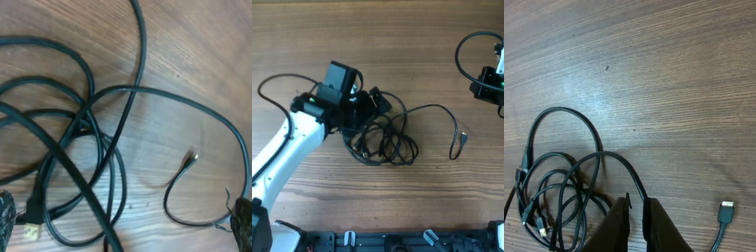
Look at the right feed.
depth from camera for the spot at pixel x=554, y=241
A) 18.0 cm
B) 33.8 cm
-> B
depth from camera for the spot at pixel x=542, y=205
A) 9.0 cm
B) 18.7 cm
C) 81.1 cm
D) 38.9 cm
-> D
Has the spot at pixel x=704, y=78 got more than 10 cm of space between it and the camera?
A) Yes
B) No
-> A
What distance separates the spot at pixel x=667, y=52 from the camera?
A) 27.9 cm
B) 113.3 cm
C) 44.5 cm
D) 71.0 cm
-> A
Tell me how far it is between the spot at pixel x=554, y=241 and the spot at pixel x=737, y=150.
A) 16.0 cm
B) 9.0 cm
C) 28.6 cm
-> C
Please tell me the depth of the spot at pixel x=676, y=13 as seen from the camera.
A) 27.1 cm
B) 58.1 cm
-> A
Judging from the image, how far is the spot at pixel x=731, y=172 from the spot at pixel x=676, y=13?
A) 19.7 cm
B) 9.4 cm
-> A
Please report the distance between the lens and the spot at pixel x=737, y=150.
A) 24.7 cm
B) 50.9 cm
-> A
